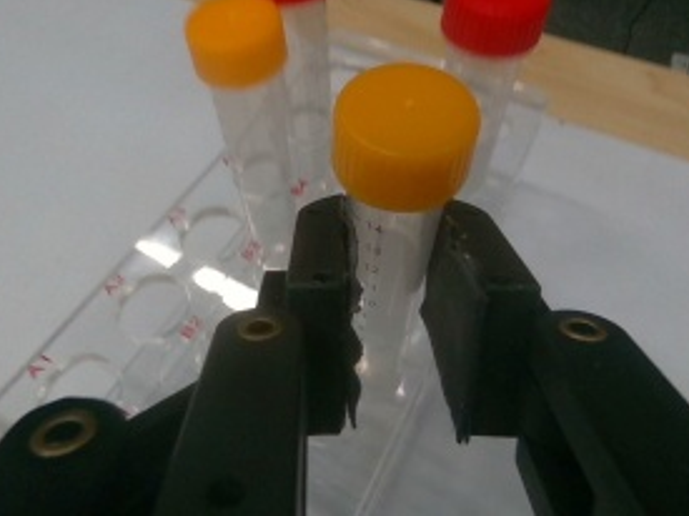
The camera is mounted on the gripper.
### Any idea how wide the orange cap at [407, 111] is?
Just about 15 mm.

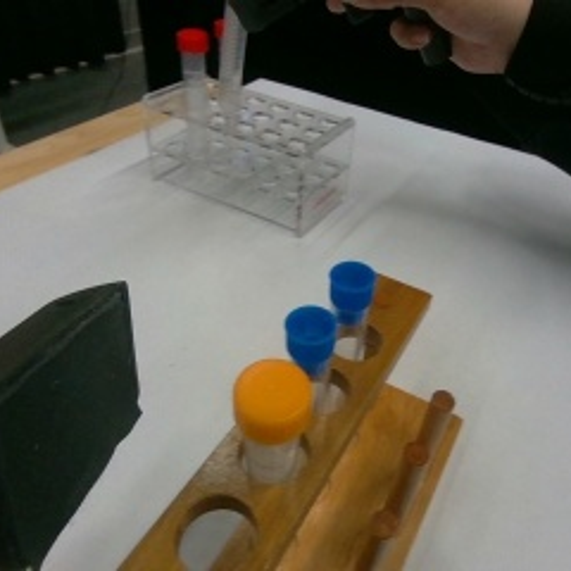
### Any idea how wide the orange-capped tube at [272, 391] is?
Just about 19 mm.

